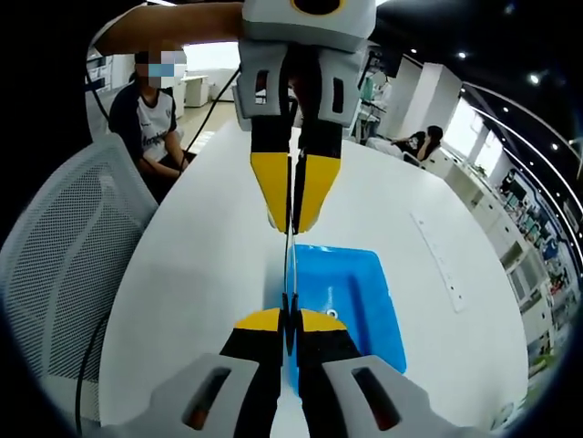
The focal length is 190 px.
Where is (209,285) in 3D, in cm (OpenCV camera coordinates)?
(-10.5, 7.7, 21.5)

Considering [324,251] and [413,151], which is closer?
[324,251]

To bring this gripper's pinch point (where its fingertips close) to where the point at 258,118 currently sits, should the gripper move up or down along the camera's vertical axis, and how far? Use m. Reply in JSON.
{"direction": "up", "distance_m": 0.120}

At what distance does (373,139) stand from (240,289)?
2357 millimetres

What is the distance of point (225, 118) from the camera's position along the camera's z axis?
2.936 m

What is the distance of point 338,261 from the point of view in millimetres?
247

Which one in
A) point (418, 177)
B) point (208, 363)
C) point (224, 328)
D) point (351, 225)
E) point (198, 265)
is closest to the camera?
point (208, 363)

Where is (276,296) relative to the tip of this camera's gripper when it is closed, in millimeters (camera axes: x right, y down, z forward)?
(-25, 29, 103)

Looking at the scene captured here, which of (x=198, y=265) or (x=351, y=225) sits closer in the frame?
(x=198, y=265)

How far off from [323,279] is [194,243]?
19.1 cm

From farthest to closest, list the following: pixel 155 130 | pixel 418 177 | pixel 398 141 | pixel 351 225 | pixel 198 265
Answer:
pixel 398 141 → pixel 418 177 → pixel 155 130 → pixel 351 225 → pixel 198 265

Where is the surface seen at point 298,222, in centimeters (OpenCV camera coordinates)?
(0.3, 0.0, 11.3)

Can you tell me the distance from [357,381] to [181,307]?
0.210 m

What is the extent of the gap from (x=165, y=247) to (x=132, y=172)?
0.453 ft

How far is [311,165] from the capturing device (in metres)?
0.104

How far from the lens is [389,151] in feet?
6.118

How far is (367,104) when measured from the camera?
5.137ft

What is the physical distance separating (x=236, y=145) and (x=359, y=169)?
37.8cm

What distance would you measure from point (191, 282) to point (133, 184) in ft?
0.618

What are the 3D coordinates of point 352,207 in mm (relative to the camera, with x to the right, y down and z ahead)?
(127, -33, 402)

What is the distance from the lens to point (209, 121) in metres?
2.695

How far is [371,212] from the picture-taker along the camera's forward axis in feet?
1.345

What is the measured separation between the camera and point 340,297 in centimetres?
24.3

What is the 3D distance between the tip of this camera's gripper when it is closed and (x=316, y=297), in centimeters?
11.9

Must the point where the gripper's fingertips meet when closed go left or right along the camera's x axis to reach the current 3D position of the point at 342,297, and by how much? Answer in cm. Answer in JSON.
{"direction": "right", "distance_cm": 6.4}

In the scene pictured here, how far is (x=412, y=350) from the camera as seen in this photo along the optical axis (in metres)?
0.196

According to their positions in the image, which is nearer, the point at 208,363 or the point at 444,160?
the point at 208,363
